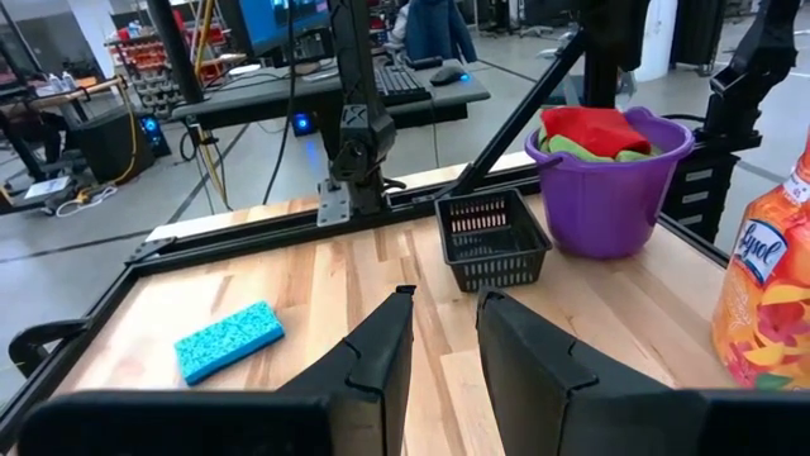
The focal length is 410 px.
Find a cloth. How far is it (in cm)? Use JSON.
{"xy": [595, 127], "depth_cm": 43.0}
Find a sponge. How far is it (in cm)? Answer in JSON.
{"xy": [234, 337], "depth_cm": 43.4}
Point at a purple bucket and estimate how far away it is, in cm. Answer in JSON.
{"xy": [603, 196], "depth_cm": 40.3}
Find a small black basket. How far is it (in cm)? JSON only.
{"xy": [501, 240], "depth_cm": 53.9}
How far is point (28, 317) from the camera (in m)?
2.12
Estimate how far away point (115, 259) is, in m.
2.54
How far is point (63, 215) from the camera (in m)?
3.29
